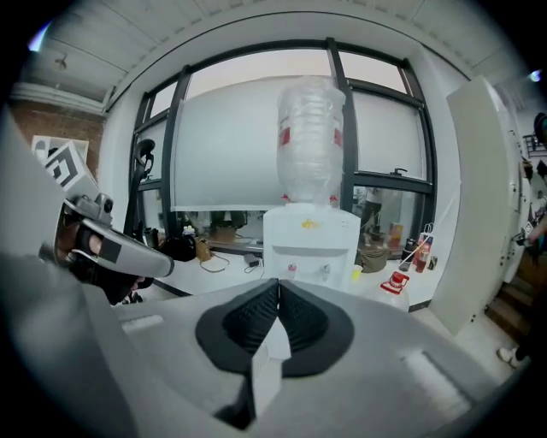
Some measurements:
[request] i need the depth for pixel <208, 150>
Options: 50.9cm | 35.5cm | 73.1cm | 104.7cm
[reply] 104.7cm
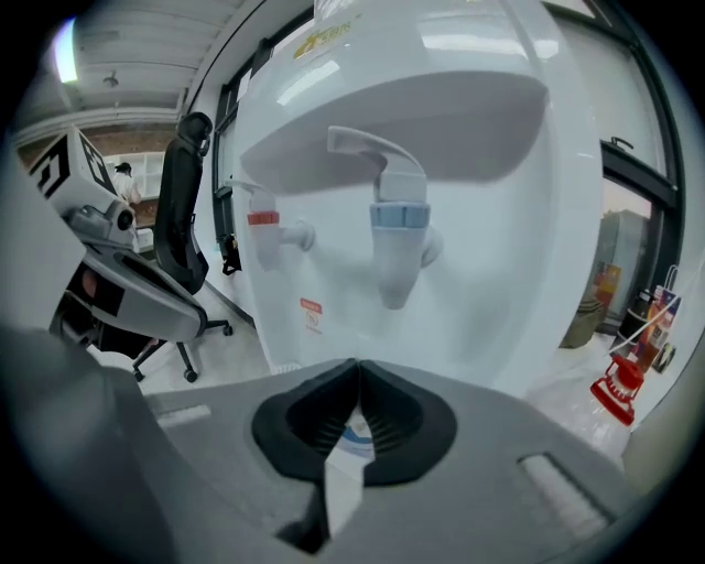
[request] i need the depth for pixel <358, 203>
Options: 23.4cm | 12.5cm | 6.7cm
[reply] 12.5cm
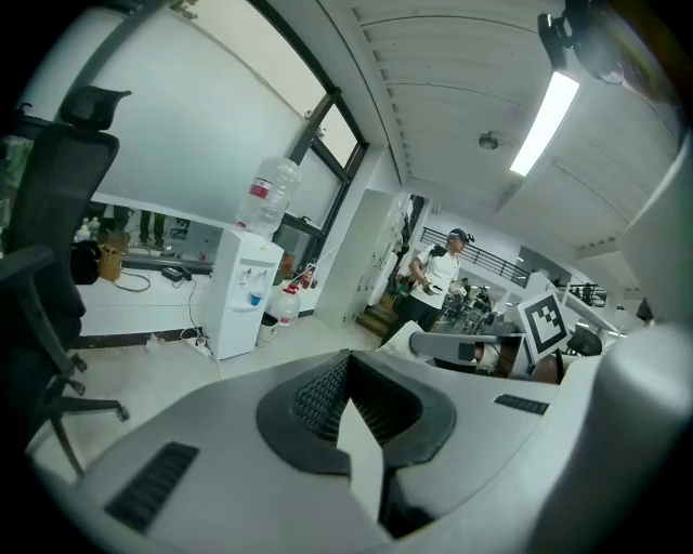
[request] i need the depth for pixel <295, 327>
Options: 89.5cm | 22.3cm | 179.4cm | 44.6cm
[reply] 179.4cm
